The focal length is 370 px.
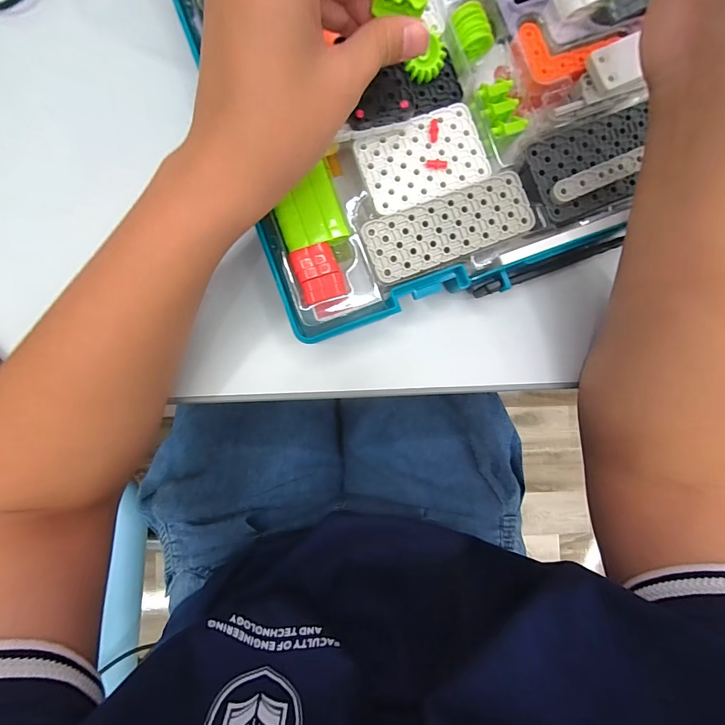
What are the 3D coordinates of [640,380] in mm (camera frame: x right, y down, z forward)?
(163, 10, 215)

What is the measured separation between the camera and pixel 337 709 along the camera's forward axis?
0.17m

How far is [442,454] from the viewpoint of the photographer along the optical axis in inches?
15.06

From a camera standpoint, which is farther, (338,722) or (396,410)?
(396,410)

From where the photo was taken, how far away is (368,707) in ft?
0.56

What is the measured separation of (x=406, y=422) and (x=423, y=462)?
0.04m

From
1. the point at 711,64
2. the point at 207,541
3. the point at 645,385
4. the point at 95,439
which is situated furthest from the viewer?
the point at 207,541

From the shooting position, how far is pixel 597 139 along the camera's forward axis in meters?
0.22

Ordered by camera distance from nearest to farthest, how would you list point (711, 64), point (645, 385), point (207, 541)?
1. point (711, 64)
2. point (645, 385)
3. point (207, 541)

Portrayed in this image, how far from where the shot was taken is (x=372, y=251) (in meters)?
0.22

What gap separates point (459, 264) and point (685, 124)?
112mm

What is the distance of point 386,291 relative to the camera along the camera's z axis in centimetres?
21.7

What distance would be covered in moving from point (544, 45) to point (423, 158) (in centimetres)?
10.0

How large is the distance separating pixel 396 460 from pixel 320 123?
312 mm

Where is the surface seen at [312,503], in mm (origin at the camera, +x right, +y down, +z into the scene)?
(-52, 148, 386)

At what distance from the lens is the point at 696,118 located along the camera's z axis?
0.16 meters

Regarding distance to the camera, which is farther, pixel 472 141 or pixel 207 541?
pixel 207 541

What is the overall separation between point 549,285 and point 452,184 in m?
0.10

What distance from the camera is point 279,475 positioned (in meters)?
0.37

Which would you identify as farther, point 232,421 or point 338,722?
point 232,421

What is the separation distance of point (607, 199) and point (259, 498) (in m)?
0.38

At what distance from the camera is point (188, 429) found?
39.8 centimetres

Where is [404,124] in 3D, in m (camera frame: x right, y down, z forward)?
(0.025, -0.144, 0.223)
